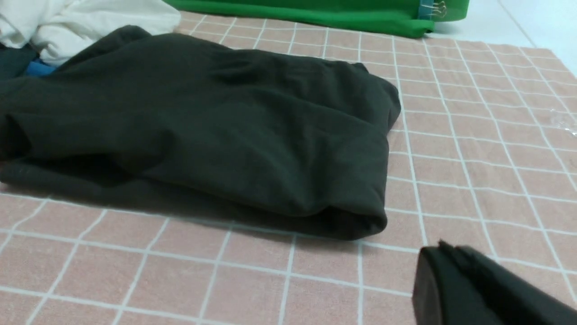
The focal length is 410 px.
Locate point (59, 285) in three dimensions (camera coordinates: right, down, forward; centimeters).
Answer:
(-15.0, 7.3, 25.9)

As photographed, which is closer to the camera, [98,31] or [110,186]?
[110,186]

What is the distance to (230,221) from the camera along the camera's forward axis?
0.308 meters

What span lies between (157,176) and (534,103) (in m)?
0.423

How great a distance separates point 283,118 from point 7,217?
225 mm

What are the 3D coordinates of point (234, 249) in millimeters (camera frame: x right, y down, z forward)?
(-44, 56, 287)

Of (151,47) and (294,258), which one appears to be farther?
(151,47)

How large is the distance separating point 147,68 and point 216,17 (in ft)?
0.942

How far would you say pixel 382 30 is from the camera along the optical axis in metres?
0.618

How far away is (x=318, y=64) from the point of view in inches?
16.53

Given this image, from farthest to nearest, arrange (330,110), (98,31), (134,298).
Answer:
1. (98,31)
2. (330,110)
3. (134,298)

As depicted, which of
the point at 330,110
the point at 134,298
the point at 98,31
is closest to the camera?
the point at 134,298

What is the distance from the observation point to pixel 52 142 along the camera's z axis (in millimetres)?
318

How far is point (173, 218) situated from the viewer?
308 millimetres

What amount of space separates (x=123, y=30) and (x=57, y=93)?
0.104 metres

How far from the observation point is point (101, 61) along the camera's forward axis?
1.314ft

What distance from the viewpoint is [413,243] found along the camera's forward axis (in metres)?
0.298

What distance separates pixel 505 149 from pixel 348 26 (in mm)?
323

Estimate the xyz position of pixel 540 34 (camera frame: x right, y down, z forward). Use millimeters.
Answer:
(390, -217, 657)

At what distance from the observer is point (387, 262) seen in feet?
0.932

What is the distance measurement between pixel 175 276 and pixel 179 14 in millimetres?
464

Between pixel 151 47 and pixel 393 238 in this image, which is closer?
pixel 393 238

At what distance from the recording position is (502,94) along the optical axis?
0.492 meters
